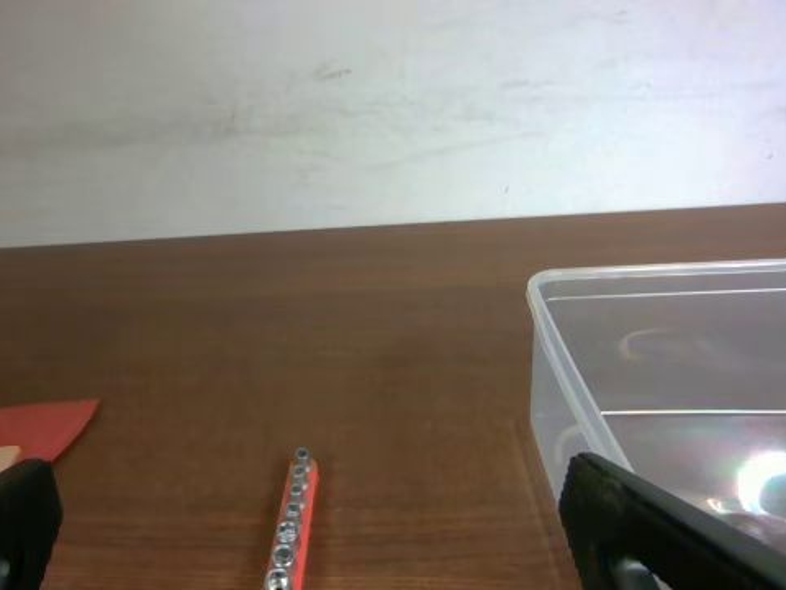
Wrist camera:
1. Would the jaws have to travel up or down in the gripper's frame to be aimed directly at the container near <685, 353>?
Down.
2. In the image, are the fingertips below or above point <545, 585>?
Above.
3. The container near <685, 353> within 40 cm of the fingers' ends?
Yep.
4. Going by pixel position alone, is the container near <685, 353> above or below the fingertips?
Above.
